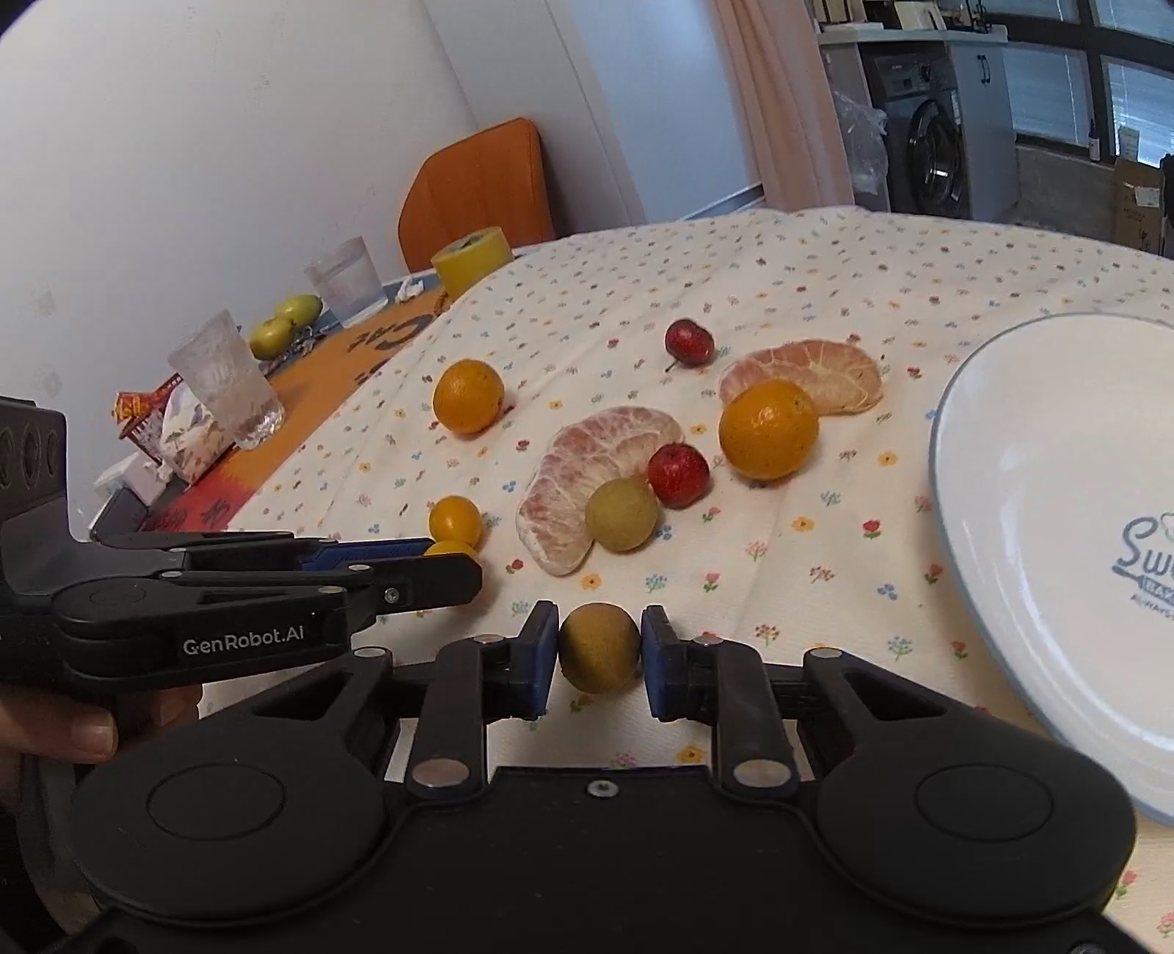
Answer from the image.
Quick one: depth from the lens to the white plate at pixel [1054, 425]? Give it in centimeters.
15.2 centimeters
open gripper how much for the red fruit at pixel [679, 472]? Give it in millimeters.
23 millimeters
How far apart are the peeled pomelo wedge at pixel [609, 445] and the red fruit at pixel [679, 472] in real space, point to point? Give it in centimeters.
3.9 centimeters
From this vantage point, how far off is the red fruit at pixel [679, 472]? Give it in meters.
0.205 meters
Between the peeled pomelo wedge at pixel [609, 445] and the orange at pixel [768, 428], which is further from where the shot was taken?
The peeled pomelo wedge
